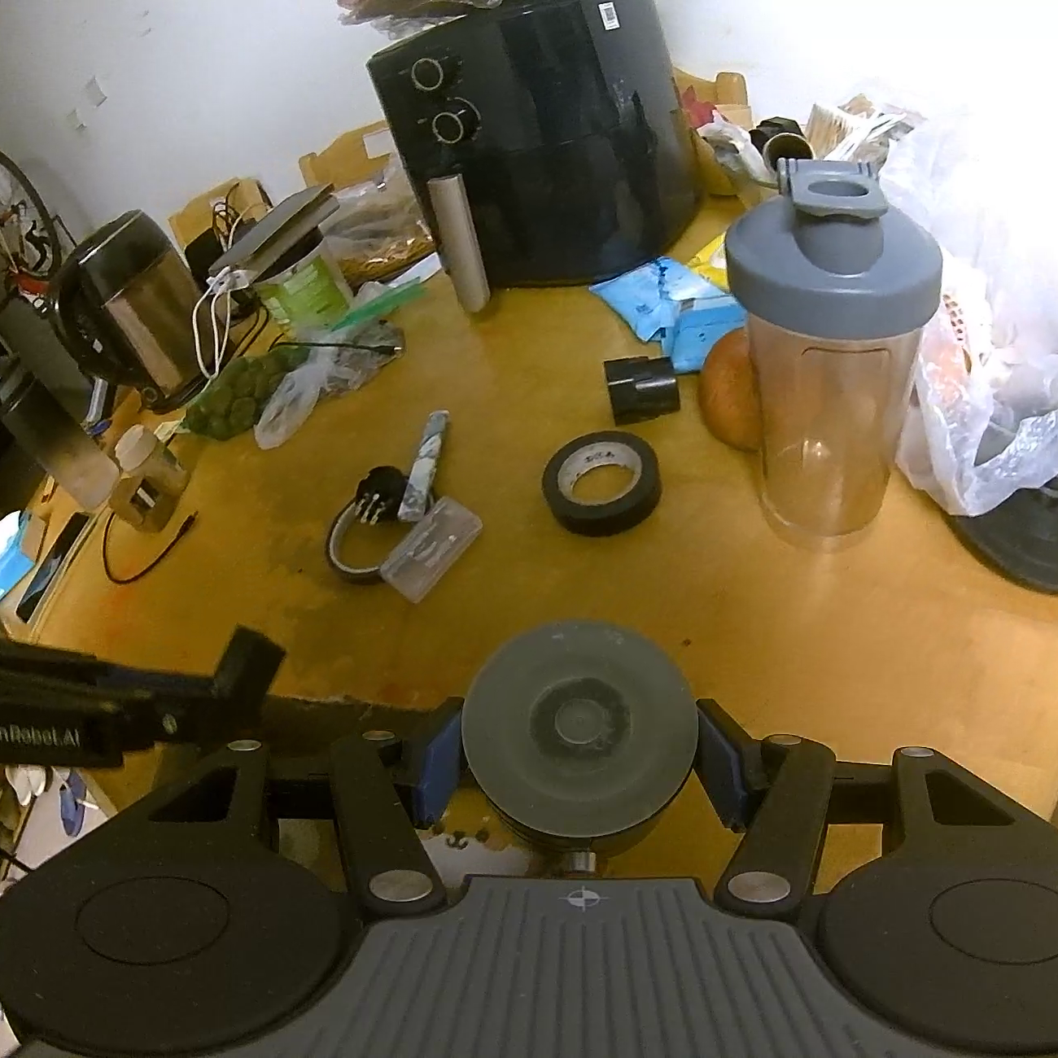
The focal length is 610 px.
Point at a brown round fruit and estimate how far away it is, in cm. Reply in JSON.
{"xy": [732, 404], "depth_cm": 34.3}
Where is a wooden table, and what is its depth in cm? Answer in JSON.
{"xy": [753, 585], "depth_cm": 32.2}
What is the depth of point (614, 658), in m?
0.133
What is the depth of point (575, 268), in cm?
52.2
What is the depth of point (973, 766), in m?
0.236
